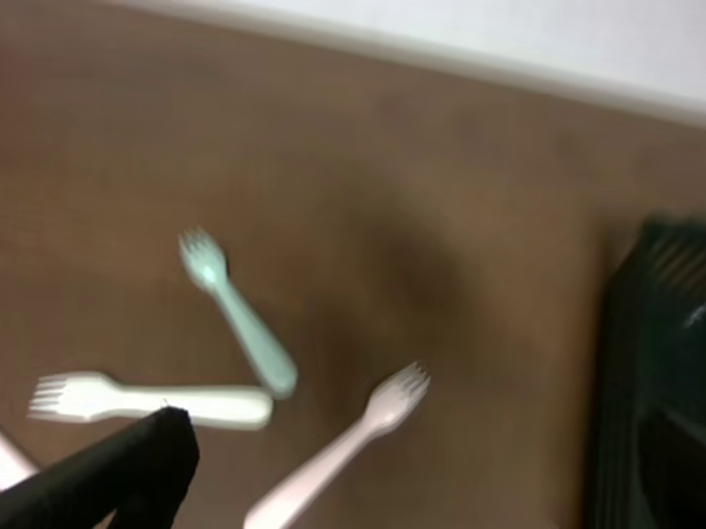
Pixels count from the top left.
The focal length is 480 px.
Question: What's the approach distance from the fingertips to the white spoon at pixel (3, 463)?
A: 4 cm
B: 6 cm
C: 10 cm
D: 14 cm
Answer: D

Question: What translation, sideways and vertical only, points the jaws at the white spoon at pixel (3, 463)?
A: 26 cm left, then 17 cm down
B: 26 cm right, then 17 cm down
C: 26 cm left, then 17 cm up
D: 26 cm right, then 17 cm up
Answer: A

Question: how far forward must the claw go to be level with the white fork at pixel (78, 397)
A: 12 cm
B: 18 cm
Answer: B

Question: How much do the fingers need to go left or right to get in line with the white fork at pixel (78, 397)?
A: 23 cm left
B: 23 cm right
Answer: A

